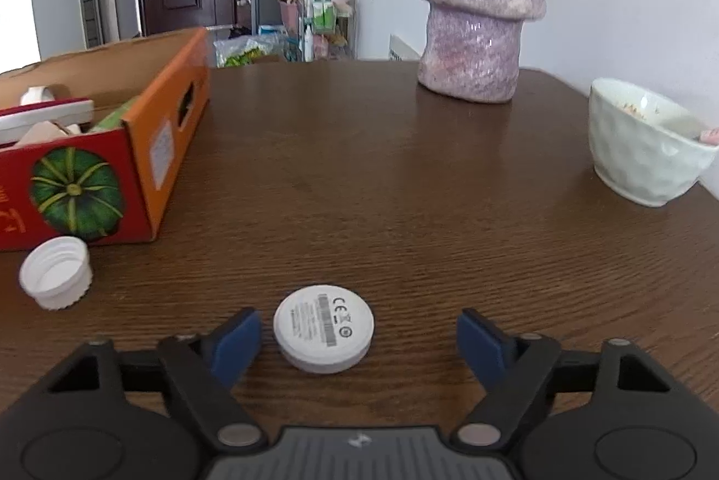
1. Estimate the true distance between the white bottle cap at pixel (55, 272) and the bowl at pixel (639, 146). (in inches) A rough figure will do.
They're about 14in apart.
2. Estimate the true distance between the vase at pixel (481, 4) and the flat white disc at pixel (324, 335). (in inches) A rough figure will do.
They're about 12in apart.
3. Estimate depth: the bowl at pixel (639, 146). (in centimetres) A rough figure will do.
Approximately 23cm.
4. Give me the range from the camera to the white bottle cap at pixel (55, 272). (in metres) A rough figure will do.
Its depth is about 0.16m.
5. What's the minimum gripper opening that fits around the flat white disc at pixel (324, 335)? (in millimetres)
Approximately 40mm.
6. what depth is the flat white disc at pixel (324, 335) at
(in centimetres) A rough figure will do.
15cm from the camera.
